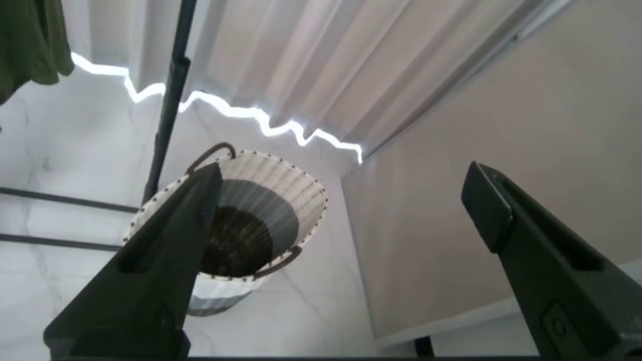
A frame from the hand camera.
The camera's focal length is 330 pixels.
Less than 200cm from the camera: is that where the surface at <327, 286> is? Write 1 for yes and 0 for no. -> 1
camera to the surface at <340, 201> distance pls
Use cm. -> 163.9cm
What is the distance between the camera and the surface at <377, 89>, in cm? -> 152.1cm
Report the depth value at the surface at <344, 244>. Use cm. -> 150.6cm
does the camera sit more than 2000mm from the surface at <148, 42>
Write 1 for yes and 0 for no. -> 0
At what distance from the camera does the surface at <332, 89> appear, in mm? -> 1500mm
